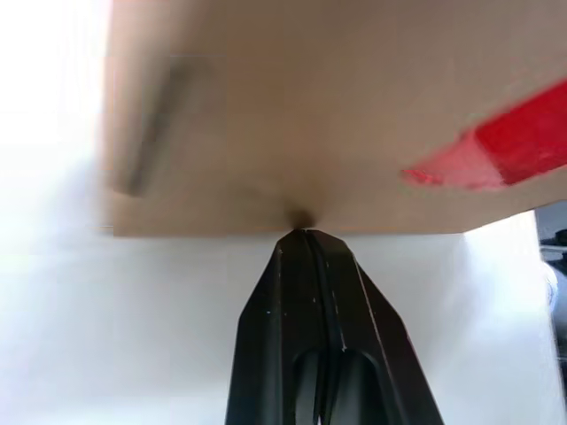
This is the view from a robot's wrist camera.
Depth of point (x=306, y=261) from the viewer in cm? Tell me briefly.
Estimated at 7.2 centimetres.

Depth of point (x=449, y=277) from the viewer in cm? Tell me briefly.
Estimated at 12.1 centimetres.

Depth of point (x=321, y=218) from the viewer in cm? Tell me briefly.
Estimated at 8.8 centimetres.

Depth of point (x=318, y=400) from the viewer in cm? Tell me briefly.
Estimated at 6.2 centimetres.

